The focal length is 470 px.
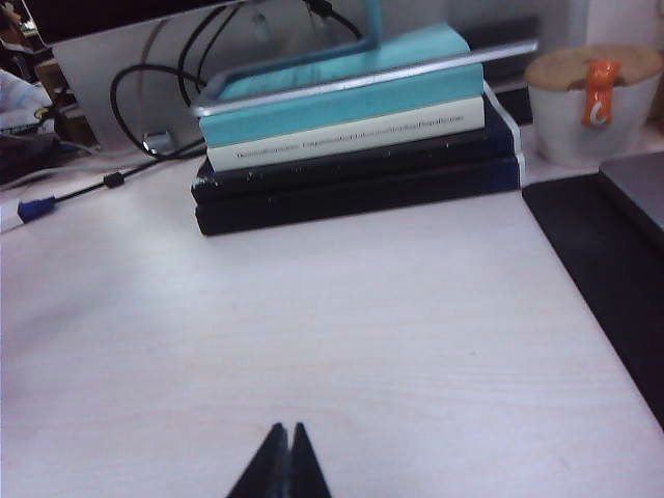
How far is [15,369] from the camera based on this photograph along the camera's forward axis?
13.36 inches

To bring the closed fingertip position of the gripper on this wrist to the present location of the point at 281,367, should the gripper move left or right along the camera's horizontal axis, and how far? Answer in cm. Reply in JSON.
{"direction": "left", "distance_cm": 2.6}

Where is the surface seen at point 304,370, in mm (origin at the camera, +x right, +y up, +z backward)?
(-20, -75, -285)

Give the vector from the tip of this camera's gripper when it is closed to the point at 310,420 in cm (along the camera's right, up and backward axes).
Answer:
(-0.6, -5.7, -16.0)

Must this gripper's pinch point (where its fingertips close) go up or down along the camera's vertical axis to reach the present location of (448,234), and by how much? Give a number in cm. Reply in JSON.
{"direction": "up", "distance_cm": 4.7}

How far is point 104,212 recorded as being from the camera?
1.771ft

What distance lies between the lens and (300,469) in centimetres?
8.2

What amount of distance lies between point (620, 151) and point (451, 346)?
0.814 ft

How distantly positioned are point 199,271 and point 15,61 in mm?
684

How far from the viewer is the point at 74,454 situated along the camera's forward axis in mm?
267

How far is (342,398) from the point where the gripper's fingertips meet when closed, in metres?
0.174

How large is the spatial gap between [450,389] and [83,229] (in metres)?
0.432

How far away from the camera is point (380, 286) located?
336mm

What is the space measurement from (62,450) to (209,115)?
287 mm

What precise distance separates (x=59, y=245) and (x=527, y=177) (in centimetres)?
46.4

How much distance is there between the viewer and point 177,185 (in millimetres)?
562

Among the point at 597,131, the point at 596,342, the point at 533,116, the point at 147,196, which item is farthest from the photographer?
the point at 147,196

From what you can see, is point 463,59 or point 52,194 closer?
point 463,59

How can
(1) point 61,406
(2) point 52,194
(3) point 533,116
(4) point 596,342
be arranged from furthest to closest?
(2) point 52,194 → (3) point 533,116 → (1) point 61,406 → (4) point 596,342

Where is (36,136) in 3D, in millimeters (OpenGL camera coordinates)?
(-449, 166, -706)

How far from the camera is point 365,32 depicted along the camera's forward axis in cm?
54.0

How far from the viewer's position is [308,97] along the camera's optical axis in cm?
41.1

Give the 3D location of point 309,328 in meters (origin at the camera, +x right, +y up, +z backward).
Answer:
(-0.019, -0.054, -0.315)

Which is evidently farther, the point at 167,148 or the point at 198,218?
the point at 167,148

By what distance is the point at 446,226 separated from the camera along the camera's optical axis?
0.381m

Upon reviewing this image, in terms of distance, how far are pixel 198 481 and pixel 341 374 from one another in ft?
0.305

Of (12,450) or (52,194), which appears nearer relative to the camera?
(12,450)
